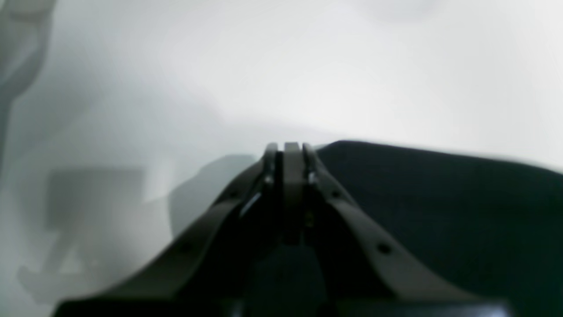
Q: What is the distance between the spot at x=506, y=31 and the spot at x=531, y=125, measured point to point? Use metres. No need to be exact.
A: They're about 0.08 m apart.
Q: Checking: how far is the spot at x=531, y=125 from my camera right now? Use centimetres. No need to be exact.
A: Looks like 21 cm.
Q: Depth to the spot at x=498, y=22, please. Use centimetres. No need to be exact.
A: I'd say 20 cm.
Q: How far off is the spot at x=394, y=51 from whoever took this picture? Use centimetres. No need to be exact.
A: The depth is 18 cm.
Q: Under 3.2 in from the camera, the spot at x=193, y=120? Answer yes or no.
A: No.
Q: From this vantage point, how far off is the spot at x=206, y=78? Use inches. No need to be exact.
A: Approximately 7 in.
